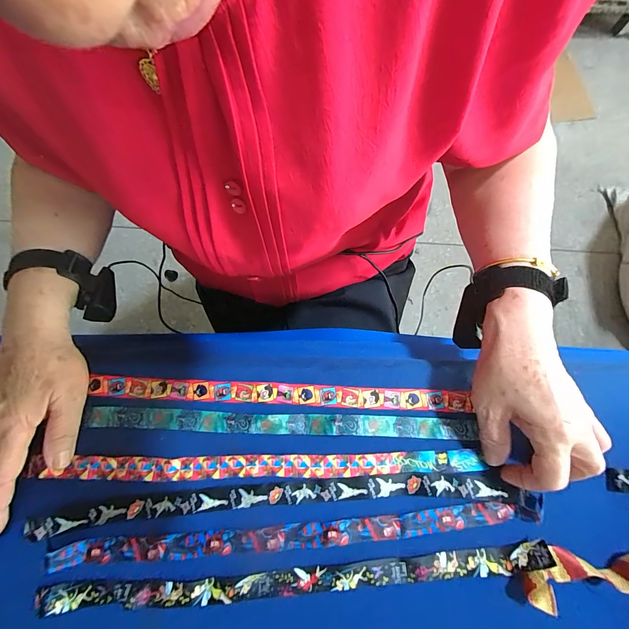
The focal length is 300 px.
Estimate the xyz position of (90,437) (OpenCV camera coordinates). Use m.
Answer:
(-0.223, 0.123, 0.302)

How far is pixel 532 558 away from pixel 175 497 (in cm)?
32.2

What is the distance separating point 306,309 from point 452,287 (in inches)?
33.59

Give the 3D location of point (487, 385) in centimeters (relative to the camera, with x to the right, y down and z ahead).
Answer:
(14.3, 5.9, 25.1)

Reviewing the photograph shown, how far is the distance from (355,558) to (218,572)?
0.123 m

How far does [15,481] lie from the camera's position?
0.877 ft

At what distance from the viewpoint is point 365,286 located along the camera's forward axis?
0.406 m

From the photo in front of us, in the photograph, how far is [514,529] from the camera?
0.916ft

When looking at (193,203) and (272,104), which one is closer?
(272,104)

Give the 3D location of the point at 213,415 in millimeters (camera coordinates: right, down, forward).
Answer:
(-102, 102, 307)

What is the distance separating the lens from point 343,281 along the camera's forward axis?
0.424 meters

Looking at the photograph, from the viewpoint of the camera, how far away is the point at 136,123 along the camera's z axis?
194 millimetres

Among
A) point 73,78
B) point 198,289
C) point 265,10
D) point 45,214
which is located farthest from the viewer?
point 198,289

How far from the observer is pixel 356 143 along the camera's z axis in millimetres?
190

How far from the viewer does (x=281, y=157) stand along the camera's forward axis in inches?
7.73

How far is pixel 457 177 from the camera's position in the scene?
346 millimetres

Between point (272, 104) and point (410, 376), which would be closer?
point (272, 104)

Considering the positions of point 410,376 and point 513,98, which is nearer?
point 513,98

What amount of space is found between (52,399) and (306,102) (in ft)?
1.063

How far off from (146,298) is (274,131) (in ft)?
3.508

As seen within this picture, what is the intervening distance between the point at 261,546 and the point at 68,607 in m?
0.169

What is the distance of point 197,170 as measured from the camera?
0.214 metres

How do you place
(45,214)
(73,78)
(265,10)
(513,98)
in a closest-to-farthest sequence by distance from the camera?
(265,10)
(73,78)
(513,98)
(45,214)
